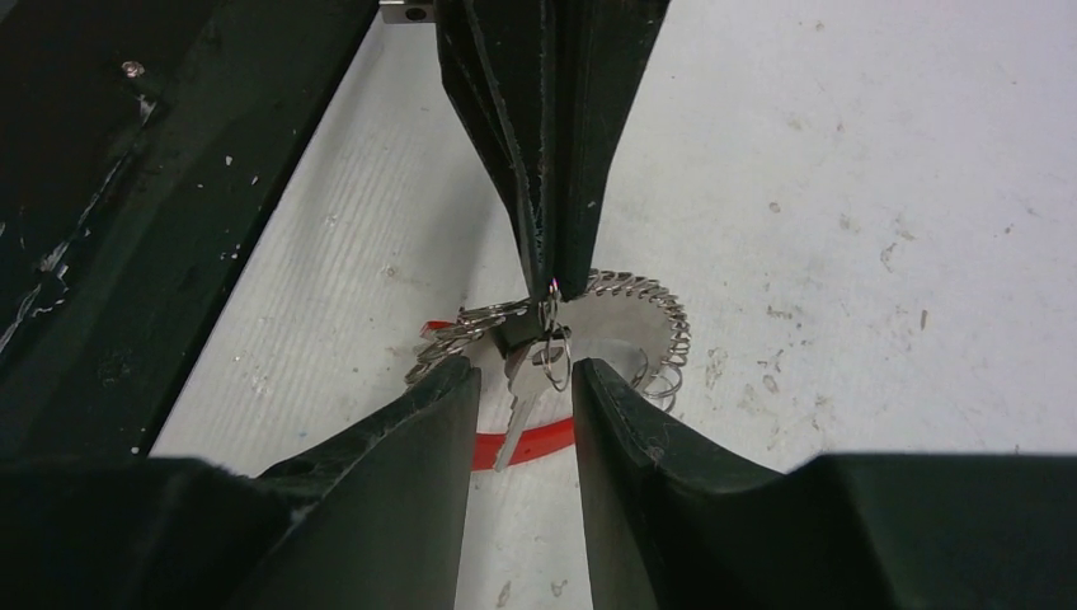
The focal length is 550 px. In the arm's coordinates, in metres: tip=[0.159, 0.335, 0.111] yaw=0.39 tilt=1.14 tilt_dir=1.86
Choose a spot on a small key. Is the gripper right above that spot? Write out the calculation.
Small key: at (528, 381)
Spot straight below the gripper: (510, 380)
Offset right in the picture: about 0.007 m
Offset up in the picture: about 0.000 m
Picture right, in the arm's axes = (cos(yaw), sin(yaw)) = (cos(0.39), sin(0.39)) = (0.925, 0.380)
Picture up, in the arm's axes = (-sin(yaw), cos(yaw)) = (-0.380, 0.925)
Move = offset right * picture right + offset up * picture up = 0.007 * (0.925, 0.380) + 0.000 * (-0.380, 0.925) = (0.006, 0.003) m
Target = tip + move = (0.159, 0.335) + (0.006, 0.003) = (0.165, 0.338) m
Distance to move = sqrt(0.006^2 + 0.003^2) = 0.007 m
Lined up (within 0.02 m)? 0.007 < 0.02, so yes
